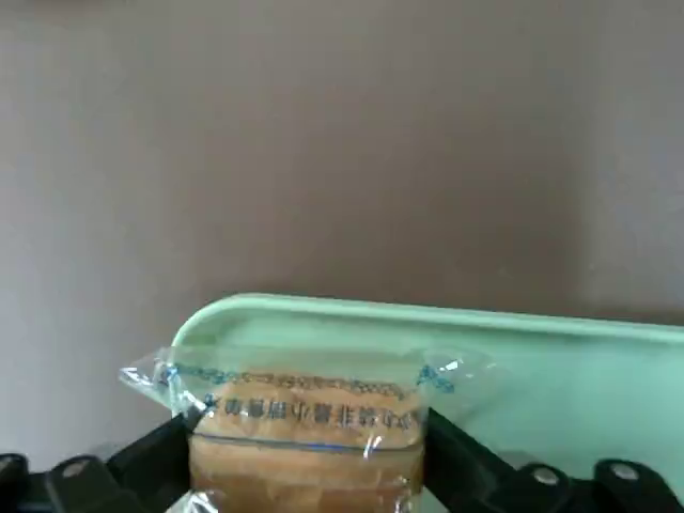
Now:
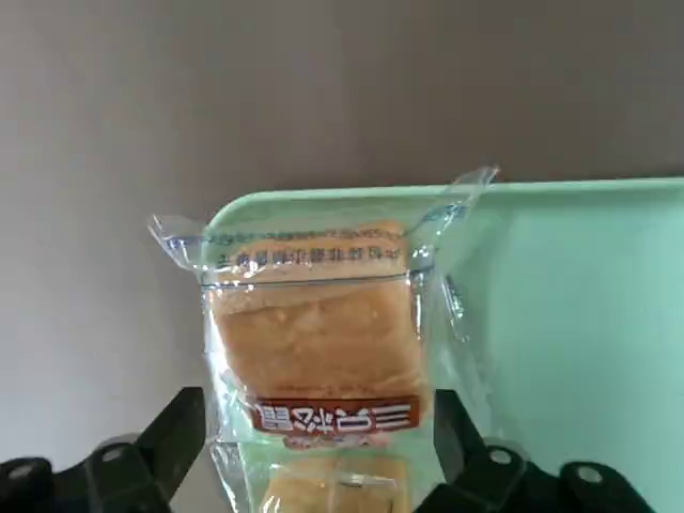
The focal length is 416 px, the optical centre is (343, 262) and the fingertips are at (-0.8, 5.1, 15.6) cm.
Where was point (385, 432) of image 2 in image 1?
out of view
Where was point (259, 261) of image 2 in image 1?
[253, 411]
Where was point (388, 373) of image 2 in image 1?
out of view
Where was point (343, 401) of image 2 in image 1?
out of view
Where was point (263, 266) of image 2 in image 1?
[258, 419]
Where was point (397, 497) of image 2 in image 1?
out of view
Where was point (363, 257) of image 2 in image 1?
[375, 422]
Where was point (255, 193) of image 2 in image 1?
[243, 297]
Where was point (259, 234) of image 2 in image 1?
[255, 373]
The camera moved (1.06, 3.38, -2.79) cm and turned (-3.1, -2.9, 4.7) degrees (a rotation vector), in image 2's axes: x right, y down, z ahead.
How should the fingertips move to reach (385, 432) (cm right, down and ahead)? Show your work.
Same point in image 1: out of view, so can't triangulate
Estimated depth: about 15.4 cm
Right of the camera = (x - centre x) * depth / focal length = (385 - 343) * 15.4 / 416 = 1.6 cm
Down from the camera = (y - centre y) * depth / focal length = (432 - 262) * 15.4 / 416 = 6.3 cm
From the fingertips = (right, down, depth) - fingertips = (1.6, 6.3, 15.4) - (-0.8, 5.1, 15.6) = (2.4, 1.2, -0.2) cm
Between the fingers? maybe
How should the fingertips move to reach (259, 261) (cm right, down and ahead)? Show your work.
Same point in image 1: (253, 411)
Lens distortion: small
Corrected for the turn = (253, 411) rotated by (3.1, 2.9, -4.7) degrees = (287, 391)
Shift in y = 391 - 261 = 130 px
Pixels from centre = 391 - 262 = 129 px
Depth = (focal length * move down - pixels from centre * move ahead) / shift = (416 * 3.38 - 129 * (-2.79)) / 130 = (1406.08 - (-359.91)) / 130 = 1765.99 / 130 = 13.6 cm
Right of the camera = (x - centre x) * depth / focal length = (259 - 343) * 13.6 / 416 = -2.7 cm
Down from the camera = (y - centre y) * depth / focal length = (261 - 262) * 13.6 / 416 = 0.0 cm
From the fingertips = (right, down, depth) - fingertips = (-2.7, 0.0, 13.6) - (-0.8, 5.1, 15.6) = (-1.9, -5.1, -2.0) cm
Between the fingers? no
